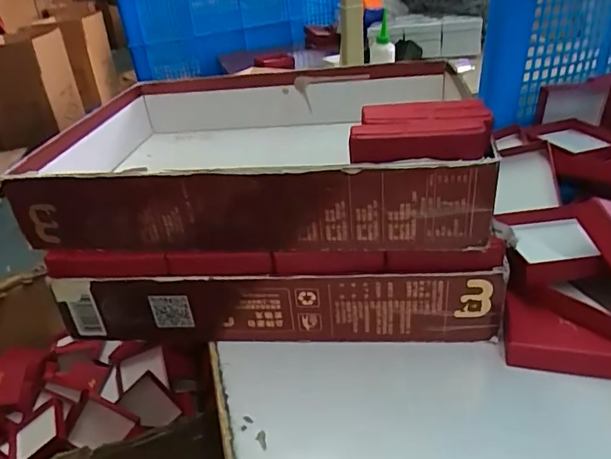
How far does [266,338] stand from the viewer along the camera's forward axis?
0.456m

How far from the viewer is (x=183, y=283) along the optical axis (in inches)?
17.01

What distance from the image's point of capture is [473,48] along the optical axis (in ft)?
4.117

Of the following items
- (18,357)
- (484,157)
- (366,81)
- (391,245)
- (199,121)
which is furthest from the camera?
(18,357)

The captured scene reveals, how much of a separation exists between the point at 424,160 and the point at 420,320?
148 mm

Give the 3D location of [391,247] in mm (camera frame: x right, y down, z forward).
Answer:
(66, 14, 394)

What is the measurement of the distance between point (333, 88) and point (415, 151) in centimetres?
31.4

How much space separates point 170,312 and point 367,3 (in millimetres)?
1220

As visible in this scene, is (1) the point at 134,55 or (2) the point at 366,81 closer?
(2) the point at 366,81

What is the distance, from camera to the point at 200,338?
0.467 metres

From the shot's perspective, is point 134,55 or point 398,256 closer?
point 398,256

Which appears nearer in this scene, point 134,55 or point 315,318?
point 315,318

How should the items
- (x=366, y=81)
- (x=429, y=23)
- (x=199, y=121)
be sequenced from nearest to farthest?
(x=366, y=81) < (x=199, y=121) < (x=429, y=23)

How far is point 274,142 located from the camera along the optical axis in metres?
0.690

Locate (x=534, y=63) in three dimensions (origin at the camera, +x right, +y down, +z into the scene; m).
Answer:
(0.280, -0.203, 0.632)

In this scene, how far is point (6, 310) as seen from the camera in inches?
41.47

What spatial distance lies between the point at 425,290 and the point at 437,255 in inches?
1.43

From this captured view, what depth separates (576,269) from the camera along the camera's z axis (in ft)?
1.365

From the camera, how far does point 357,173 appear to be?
0.366 meters

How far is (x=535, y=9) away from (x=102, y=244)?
561 millimetres

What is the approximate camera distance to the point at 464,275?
0.401 m

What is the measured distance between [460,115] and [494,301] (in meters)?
0.153

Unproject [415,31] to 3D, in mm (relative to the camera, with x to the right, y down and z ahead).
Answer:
(260, -467, 1204)
